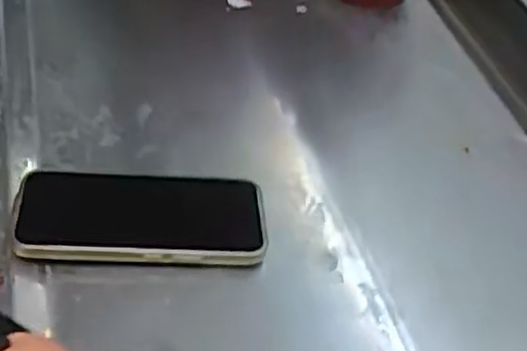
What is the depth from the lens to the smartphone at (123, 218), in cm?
48.6
